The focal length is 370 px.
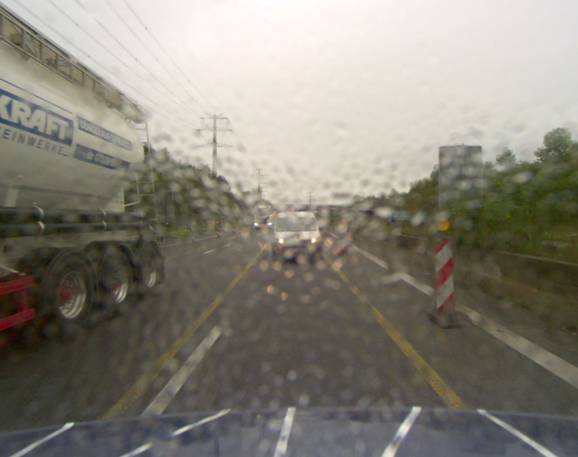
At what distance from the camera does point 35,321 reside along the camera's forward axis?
4105 millimetres

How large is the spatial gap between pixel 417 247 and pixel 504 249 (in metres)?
4.59

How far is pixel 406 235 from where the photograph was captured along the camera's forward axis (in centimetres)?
1415

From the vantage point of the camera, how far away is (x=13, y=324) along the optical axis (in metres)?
3.86

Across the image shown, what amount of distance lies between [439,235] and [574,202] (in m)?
61.9

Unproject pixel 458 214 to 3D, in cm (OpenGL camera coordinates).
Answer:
(356, 29, -772)

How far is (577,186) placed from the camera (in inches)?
2279

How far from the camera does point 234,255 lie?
16875mm

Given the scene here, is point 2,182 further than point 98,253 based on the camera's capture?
No

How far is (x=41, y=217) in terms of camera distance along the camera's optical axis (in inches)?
182

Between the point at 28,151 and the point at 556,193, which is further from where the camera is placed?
the point at 556,193

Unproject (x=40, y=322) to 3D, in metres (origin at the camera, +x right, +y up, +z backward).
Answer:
(-2.75, -1.04, -4.14)

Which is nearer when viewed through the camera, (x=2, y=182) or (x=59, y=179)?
(x=2, y=182)

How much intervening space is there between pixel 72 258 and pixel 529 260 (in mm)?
8078

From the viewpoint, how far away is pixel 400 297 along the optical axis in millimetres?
7479

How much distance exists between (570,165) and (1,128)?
83621 millimetres

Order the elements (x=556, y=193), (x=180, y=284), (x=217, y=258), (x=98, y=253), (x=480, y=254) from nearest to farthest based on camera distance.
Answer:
(x=98, y=253) < (x=480, y=254) < (x=180, y=284) < (x=217, y=258) < (x=556, y=193)

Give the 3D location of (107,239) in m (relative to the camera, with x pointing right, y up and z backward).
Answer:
(-2.77, -0.17, -5.69)

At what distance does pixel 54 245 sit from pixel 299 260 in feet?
33.9

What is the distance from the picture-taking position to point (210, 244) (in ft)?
80.2

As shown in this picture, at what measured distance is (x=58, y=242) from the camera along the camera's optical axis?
4.60 m

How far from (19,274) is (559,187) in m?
72.6

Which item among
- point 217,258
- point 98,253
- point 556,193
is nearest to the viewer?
point 98,253
